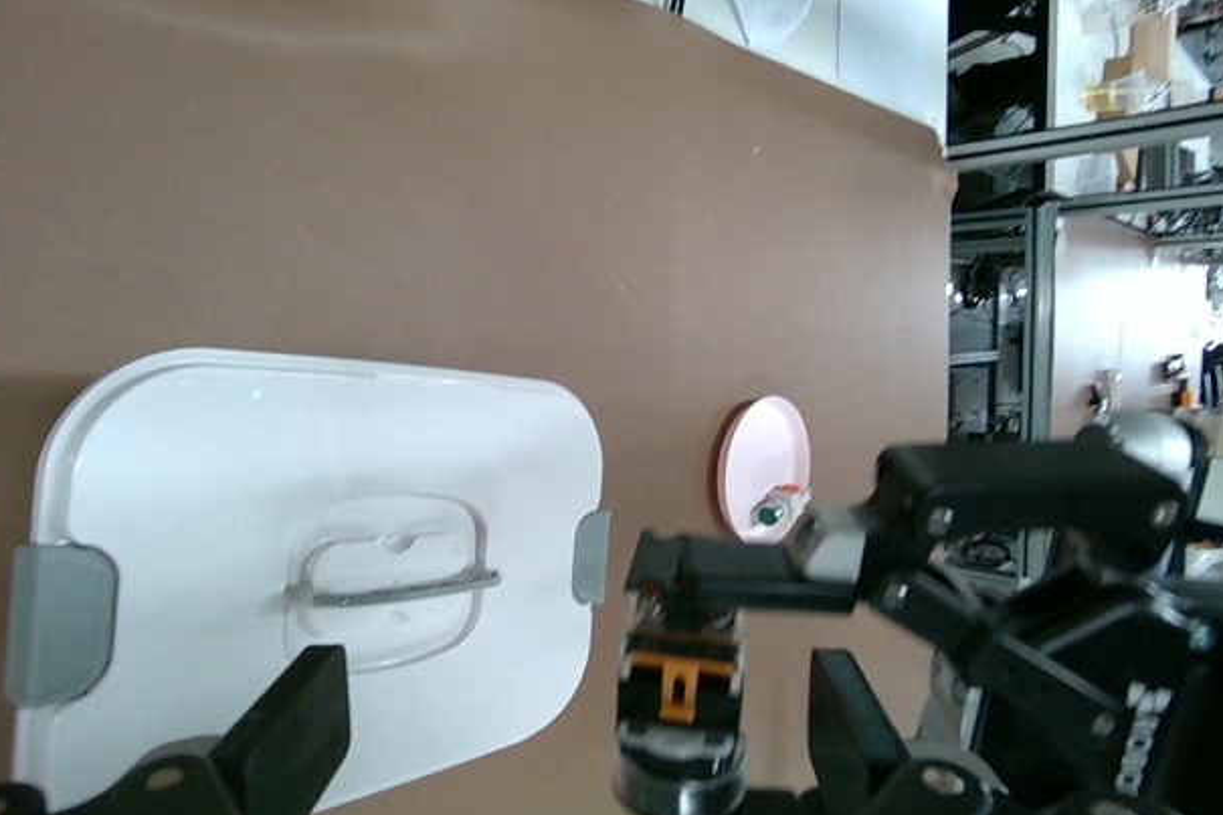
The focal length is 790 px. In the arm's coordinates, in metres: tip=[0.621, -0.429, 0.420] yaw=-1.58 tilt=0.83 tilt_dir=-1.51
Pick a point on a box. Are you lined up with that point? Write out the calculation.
Box: pixel (215, 486)
Going straight down, the gripper lands at: (162, 526)
Gap right in the picture ≈ 0.022 m
Gap up in the picture ≈ 0.015 m
Picture right, in the arm's axes = (cos(yaw), sin(yaw)) = (cos(-1.58), sin(-1.58)) = (-0.009, -1.000)
Picture up, in the arm's axes = (-sin(yaw), cos(yaw)) = (1.000, -0.009)
Move = gap right × picture right + gap up × picture up = 0.022 × (-0.009, -1.000) + 0.015 × (1.000, -0.009) = (0.015, -0.022) m
Goal = tip + move = (0.621, -0.429) + (0.015, -0.022) = (0.636, -0.451) m
Length of the move = √(0.015² + (-0.022)²) = 0.027 m
Lined up (within 0.02 m)? 0.027 ≥ 0.02, so no
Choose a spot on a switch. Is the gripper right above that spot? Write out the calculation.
Switch: pixel (682, 680)
Going straight down, the gripper lands at: (162, 526)
Gap right in the picture ≈ 0.099 m
Gap up in the picture ≈ -0.043 m
Picture right, in the arm's axes = (cos(yaw), sin(yaw)) = (cos(-1.58), sin(-1.58)) = (-0.009, -1.000)
Picture up, in the arm's axes = (-sin(yaw), cos(yaw)) = (1.000, -0.009)
Move = gap right × picture right + gap up × picture up = 0.099 × (-0.009, -1.000) + (-0.043) × (1.000, -0.009) = (-0.044, -0.099) m
Goal = tip + move = (0.621, -0.429) + (-0.044, -0.099) = (0.577, -0.528) m
Length of the move = √((-0.044)² + (-0.099)²) = 0.108 m
Lined up (within 0.02 m)? 0.108 ≥ 0.02, so no
